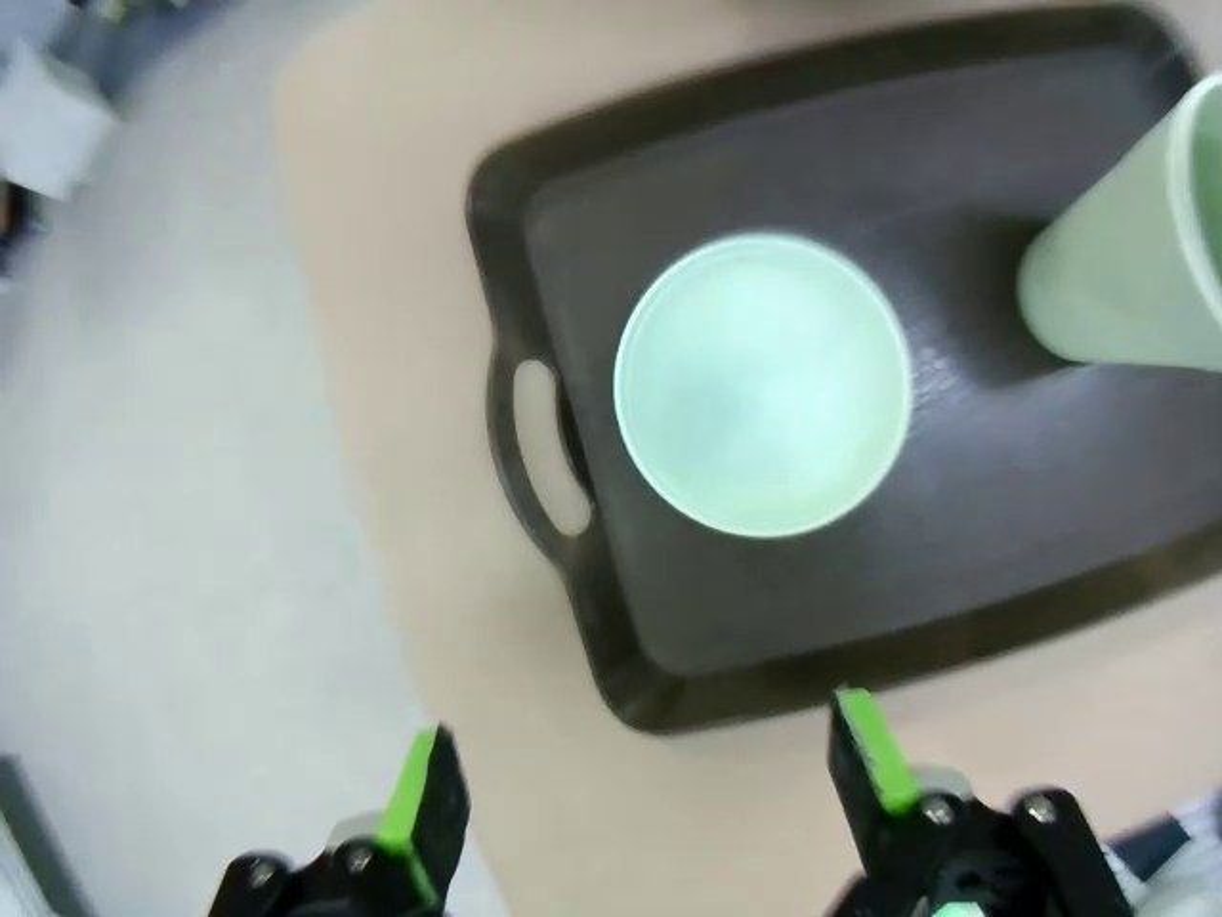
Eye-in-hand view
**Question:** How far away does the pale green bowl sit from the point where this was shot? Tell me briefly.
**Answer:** Its depth is about 30.2 cm.

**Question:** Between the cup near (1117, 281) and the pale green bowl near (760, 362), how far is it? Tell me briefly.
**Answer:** They're about 16.0 cm apart.

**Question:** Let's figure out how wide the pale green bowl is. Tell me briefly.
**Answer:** I'd estimate 11.6 cm.

